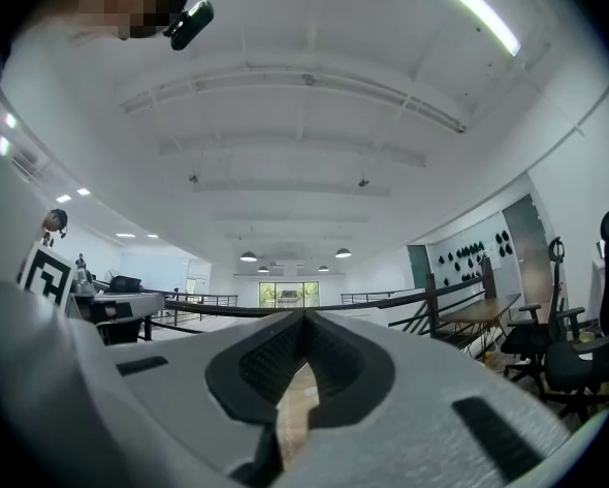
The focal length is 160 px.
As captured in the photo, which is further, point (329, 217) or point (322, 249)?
point (322, 249)

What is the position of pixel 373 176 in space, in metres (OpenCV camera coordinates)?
(1.667, -1.621, 3.363)

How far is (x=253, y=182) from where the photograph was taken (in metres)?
3.561

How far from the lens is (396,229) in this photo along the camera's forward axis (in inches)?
157.38

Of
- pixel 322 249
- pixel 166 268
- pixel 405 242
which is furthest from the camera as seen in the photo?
pixel 322 249

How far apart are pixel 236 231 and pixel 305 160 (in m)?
3.937

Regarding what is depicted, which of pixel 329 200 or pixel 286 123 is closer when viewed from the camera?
pixel 286 123

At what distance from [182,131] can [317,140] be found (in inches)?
96.75

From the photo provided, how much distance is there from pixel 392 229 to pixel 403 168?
1787 mm

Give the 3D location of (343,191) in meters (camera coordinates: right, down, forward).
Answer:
(1.026, -1.372, 3.884)

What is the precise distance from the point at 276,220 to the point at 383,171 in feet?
11.437

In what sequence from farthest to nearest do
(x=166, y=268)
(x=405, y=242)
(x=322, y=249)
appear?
(x=322, y=249)
(x=166, y=268)
(x=405, y=242)

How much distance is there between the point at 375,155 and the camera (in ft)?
8.403

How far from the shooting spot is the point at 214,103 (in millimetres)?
1587

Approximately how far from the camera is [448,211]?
235.1 centimetres

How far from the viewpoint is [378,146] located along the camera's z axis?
2.467 m

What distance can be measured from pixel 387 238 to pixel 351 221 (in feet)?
4.521

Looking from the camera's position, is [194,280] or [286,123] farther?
[194,280]

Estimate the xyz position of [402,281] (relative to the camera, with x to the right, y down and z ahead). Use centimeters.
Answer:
(297.3, 118.6, 425.4)

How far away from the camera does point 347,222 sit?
17.555ft

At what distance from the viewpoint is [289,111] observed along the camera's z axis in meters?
1.887

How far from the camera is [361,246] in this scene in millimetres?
6102

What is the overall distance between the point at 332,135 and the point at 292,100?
0.944 metres
